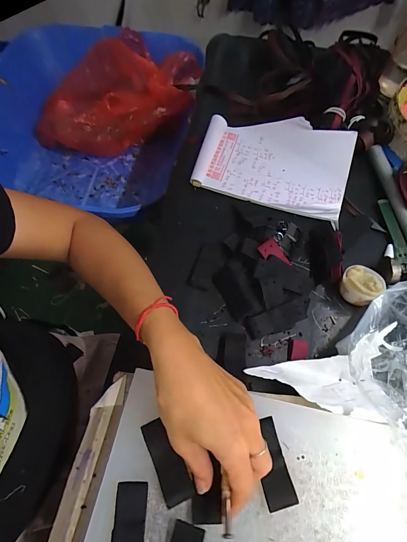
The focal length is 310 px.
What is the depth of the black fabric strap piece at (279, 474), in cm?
26.8
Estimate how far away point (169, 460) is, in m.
0.265
